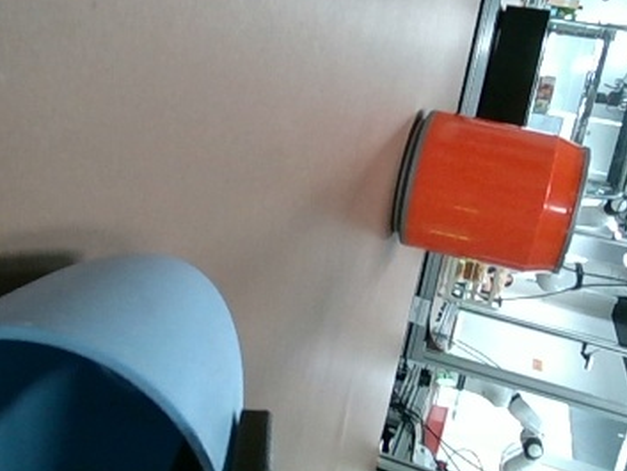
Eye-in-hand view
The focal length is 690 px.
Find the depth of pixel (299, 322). About 53.5 cm.
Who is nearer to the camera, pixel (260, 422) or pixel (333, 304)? Pixel (260, 422).
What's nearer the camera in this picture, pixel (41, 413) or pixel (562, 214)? Pixel (41, 413).
